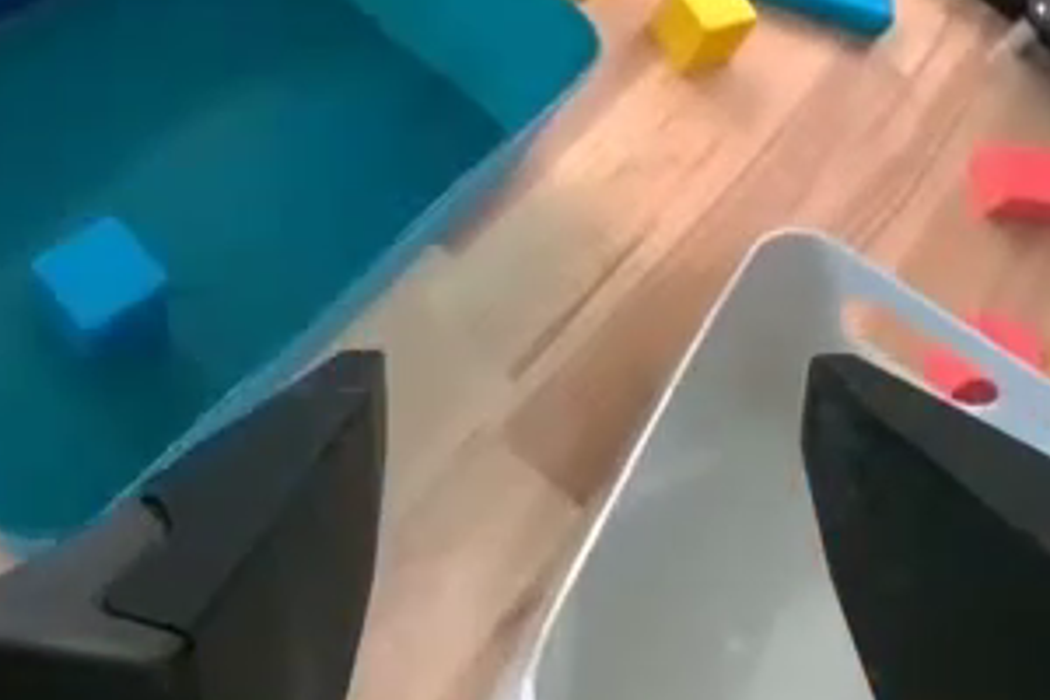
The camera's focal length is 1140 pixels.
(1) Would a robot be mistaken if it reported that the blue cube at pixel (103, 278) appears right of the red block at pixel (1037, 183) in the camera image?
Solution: Yes
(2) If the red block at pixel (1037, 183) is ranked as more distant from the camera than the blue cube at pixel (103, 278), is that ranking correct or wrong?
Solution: Correct
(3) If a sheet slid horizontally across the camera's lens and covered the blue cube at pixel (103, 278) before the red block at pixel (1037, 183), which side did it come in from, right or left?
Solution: Left
